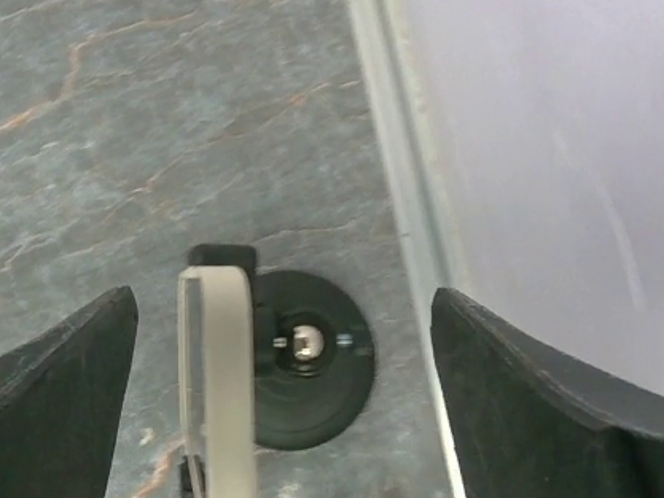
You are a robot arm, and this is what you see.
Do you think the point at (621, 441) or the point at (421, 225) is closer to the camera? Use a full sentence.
From the camera's viewpoint, the closer of the point at (621, 441) and the point at (421, 225) is the point at (621, 441).
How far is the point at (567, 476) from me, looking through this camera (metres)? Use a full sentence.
In this image, the depth of the point at (567, 476) is roughly 0.082 meters.
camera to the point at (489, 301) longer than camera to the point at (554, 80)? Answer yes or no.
Yes.
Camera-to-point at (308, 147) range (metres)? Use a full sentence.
The range from the camera to the point at (308, 147) is 0.443 meters.
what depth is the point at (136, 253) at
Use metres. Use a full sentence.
The distance between the lens and the point at (136, 253) is 0.413 meters.
